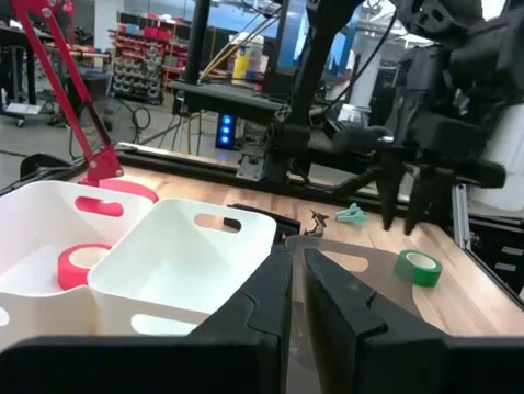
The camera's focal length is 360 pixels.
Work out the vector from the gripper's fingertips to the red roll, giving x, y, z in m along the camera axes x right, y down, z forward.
(-0.197, 0.038, 0.253)
